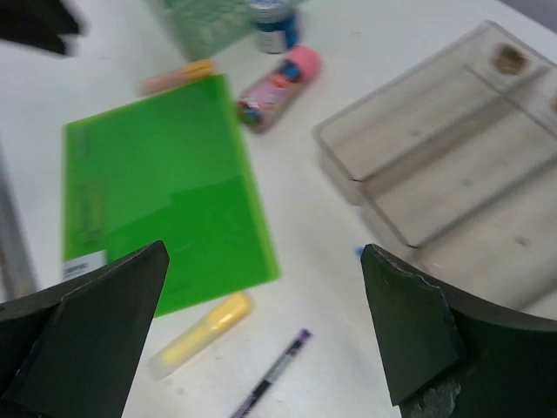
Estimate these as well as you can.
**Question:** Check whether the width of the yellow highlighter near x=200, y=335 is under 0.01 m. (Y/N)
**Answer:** N

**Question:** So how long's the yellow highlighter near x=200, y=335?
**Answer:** 0.127 m

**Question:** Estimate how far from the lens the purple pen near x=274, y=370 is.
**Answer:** 0.325 m

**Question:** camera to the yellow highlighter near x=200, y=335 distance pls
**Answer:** 0.338 m

